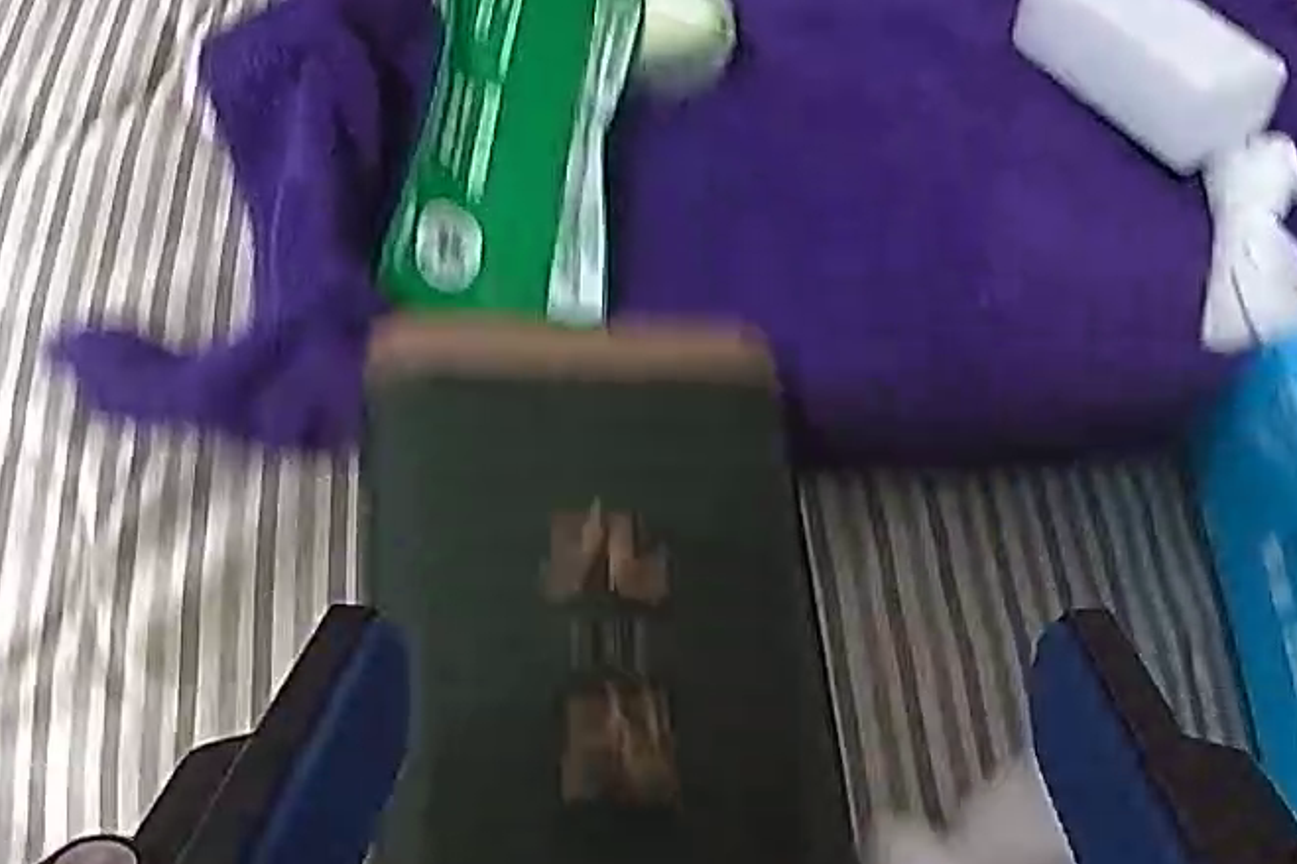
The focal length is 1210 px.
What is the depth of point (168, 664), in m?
0.226
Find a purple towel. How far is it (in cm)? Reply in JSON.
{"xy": [900, 235], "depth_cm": 33.3}
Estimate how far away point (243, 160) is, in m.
0.275
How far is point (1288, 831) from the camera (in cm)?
7.7
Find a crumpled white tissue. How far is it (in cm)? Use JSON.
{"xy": [1274, 235], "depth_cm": 35.0}
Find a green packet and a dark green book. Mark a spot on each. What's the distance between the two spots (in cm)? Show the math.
Green packet: pixel (526, 136), depth ≈ 29.2 cm
Dark green book: pixel (605, 668), depth ≈ 18.7 cm
Gap across the image ≈ 10.5 cm
Depth gap = 29.2 - 18.7 = 10.5 cm
Total distance = √(gap across the image² + depth gap²) = √(10.5² + 10.5²) = 14.8 cm
